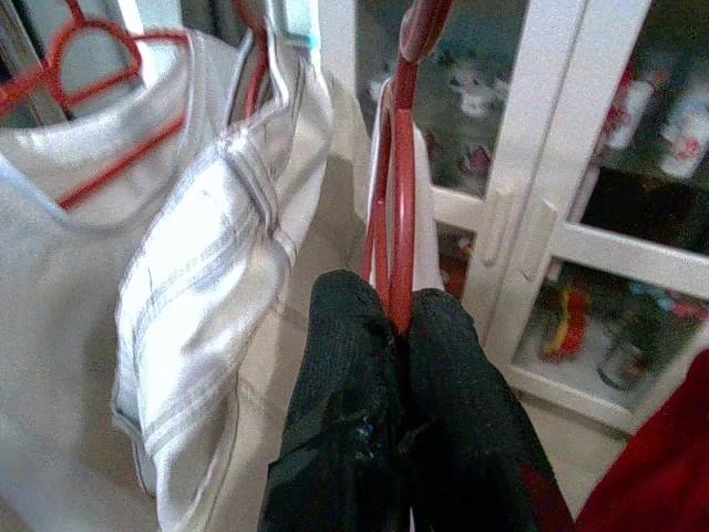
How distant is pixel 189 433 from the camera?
16.1 cm

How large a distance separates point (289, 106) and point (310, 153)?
2.5 cm

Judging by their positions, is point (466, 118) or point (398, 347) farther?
point (466, 118)

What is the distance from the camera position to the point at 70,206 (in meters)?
0.245

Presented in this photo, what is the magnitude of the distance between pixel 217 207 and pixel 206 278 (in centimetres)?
2.7

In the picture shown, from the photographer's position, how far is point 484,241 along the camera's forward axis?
30.62 inches

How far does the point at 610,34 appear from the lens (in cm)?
52.1

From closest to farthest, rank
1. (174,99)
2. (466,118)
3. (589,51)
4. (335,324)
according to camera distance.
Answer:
(335,324) → (174,99) → (589,51) → (466,118)

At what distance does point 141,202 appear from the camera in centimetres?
27.7

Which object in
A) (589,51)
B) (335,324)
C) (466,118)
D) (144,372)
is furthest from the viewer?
(466,118)

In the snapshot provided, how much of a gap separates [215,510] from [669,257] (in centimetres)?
71.0

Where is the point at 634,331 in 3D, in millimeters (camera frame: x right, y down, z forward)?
(497, 129, 797)

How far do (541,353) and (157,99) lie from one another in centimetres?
86.7

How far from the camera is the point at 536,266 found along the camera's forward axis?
0.764m

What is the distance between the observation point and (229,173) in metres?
0.165

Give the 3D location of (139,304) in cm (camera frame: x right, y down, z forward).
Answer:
(-8.0, 1.6, 16.3)

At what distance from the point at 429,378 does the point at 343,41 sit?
2.277ft

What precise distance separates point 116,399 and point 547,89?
0.599 m

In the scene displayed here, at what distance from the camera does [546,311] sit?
0.871 meters

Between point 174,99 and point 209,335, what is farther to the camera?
point 174,99

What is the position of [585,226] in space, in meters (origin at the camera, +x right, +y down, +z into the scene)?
(0.356, -0.052, 0.693)

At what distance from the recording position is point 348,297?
0.271ft

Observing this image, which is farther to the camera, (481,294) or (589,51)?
(481,294)
